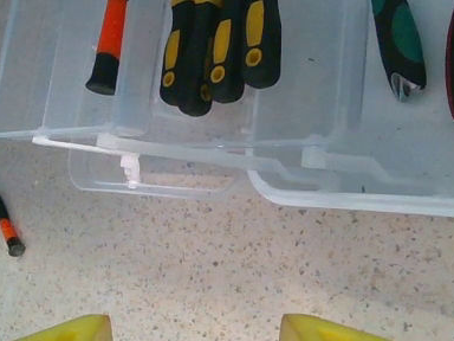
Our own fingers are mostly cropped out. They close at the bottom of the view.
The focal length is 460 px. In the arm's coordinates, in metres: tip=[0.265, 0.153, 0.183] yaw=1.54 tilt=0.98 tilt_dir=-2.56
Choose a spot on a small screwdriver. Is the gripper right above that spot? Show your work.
Small screwdriver: pixel (17, 249)
Where the gripper would land: (432, 316)
Error right in the picture ~ -0.372 m
Error up in the picture ~ 0.061 m
Picture right, in the arm's axes = (cos(yaw), sin(yaw)) = (cos(1.54), sin(1.54)) = (0.031, 1.000)
Picture up, in the arm's axes = (-sin(yaw), cos(yaw)) = (-1.000, 0.031)
Move = error right * picture right + error up * picture up = -0.372 * (0.031, 1.000) + 0.061 * (-1.000, 0.031) = (-0.073, -0.370) m
New position = tip + move = (0.265, 0.153) + (-0.073, -0.370) = (0.192, -0.217) m
Distance to move = sqrt((-0.073)**2 + (-0.370)**2) = 0.377 m
Lined up (within 0.02 m)? 0.377 >= 0.02, so no
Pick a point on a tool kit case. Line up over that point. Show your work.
Tool kit case: pixel (317, 137)
Where the gripper would land: (432, 316)
Error right in the picture ~ -0.006 m
Error up in the picture ~ 0.065 m
Picture right, in the arm's axes = (cos(yaw), sin(yaw)) = (cos(1.54), sin(1.54)) = (0.031, 1.000)
Picture up, in the arm's axes = (-sin(yaw), cos(yaw)) = (-1.000, 0.031)
Move = error right * picture right + error up * picture up = -0.006 * (0.031, 1.000) + 0.065 * (-1.000, 0.031) = (-0.065, -0.004) m
New position = tip + move = (0.265, 0.153) + (-0.065, -0.004) = (0.200, 0.149) m
Distance to move = sqrt((-0.065)**2 + (-0.004)**2) = 0.065 m
Lined up before moving (within 0.02 m)? 0.065 >= 0.02, so no
